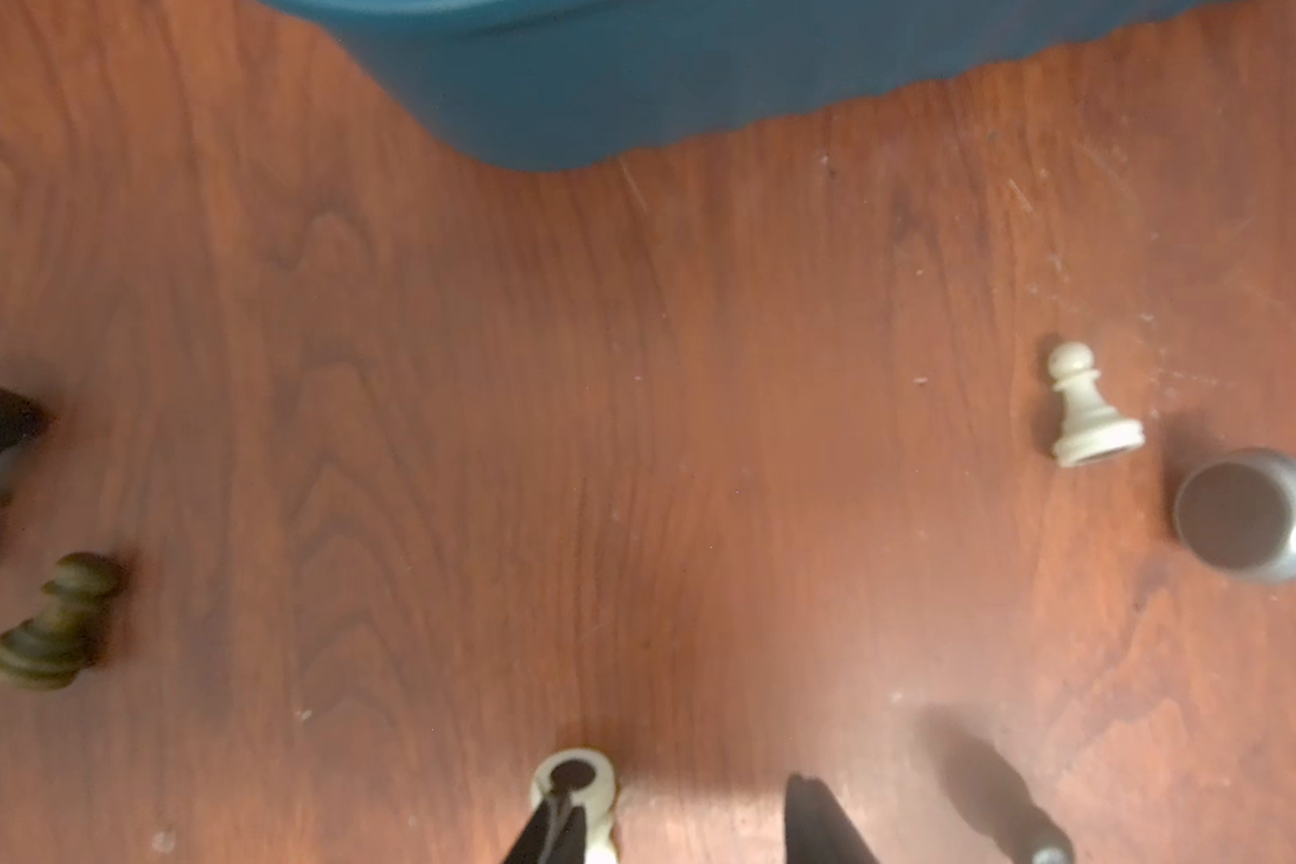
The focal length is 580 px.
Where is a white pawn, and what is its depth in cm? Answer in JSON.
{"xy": [1097, 434], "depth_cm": 12.6}
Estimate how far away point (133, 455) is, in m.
0.143
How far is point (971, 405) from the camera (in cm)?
13.8
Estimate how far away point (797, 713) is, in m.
0.141
